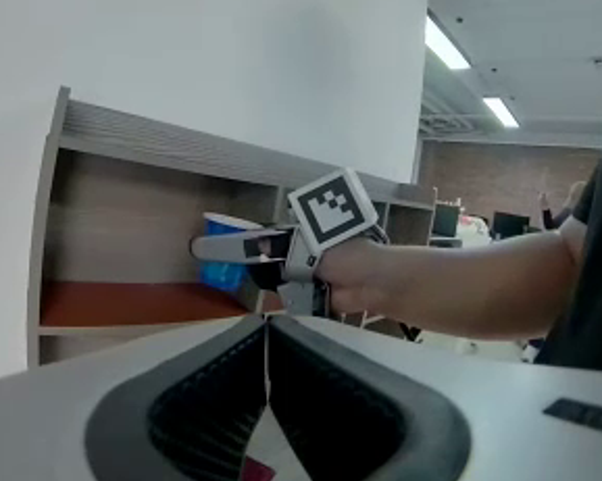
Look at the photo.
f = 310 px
depth to the shelf near (x=144, y=238) - 47 centimeters
depth to the surface at (x=121, y=144) - 39 centimeters
depth to the cup near (x=223, y=277) - 35 centimeters
depth to the surface at (x=163, y=159) - 34 centimeters
depth to the surface at (x=378, y=130) - 83 centimeters
depth to the surface at (x=94, y=26) - 32 centimeters
